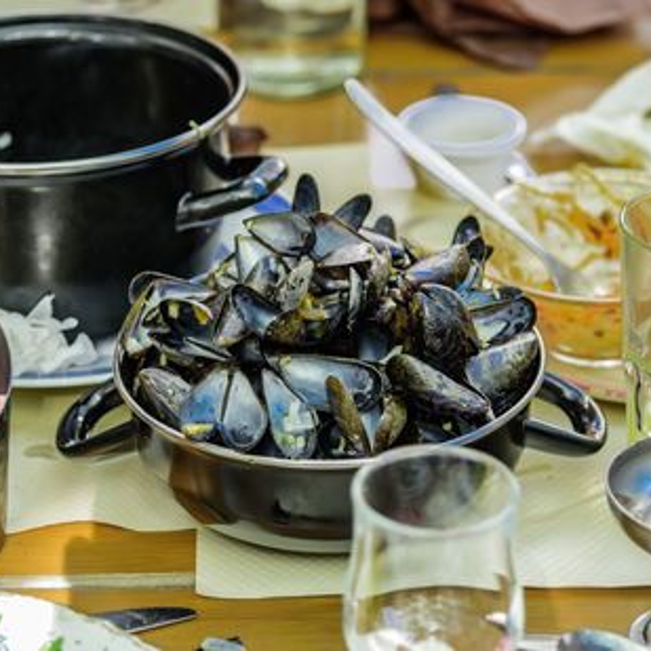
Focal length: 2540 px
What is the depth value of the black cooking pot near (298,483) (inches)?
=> Somewhere near 41 inches.
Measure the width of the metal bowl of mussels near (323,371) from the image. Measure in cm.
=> The metal bowl of mussels near (323,371): about 20 centimetres.
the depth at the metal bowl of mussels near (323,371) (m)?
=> Depth: 1.06 metres.
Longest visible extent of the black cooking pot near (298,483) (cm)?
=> 22 centimetres, roughly.
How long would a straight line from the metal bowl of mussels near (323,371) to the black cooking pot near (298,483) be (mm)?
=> It's about 50 millimetres.
